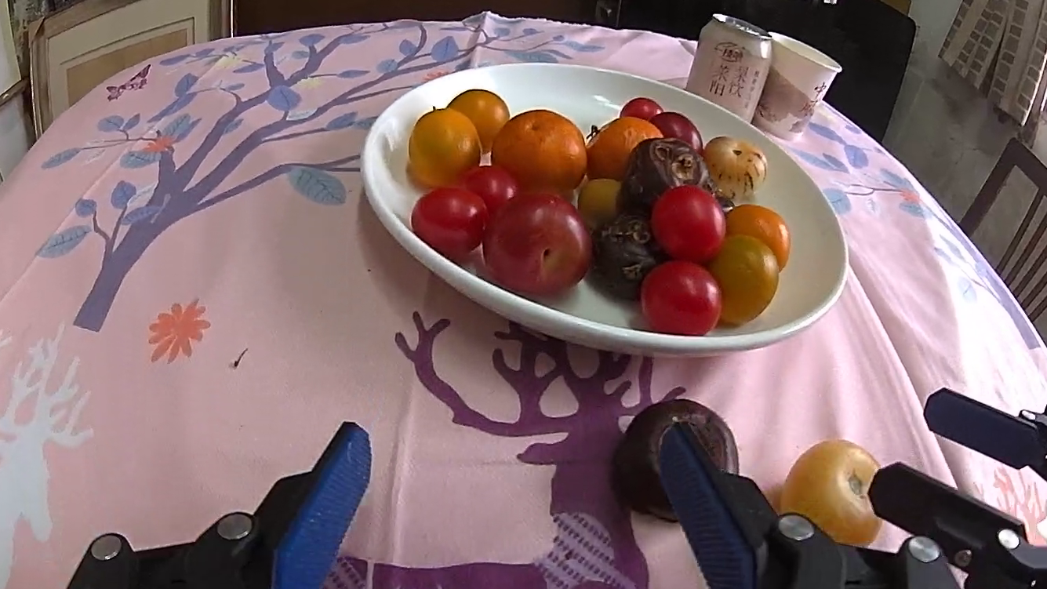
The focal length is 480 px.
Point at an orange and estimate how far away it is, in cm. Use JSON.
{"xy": [541, 147], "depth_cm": 21.1}
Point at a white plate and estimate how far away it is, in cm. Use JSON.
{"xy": [589, 97], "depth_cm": 31.7}
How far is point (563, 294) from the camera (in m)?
0.192
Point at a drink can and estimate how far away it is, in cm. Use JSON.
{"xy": [732, 51], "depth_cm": 31.1}
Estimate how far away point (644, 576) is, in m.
0.129
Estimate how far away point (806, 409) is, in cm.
17.7
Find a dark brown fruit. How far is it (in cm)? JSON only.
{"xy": [637, 458], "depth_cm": 13.9}
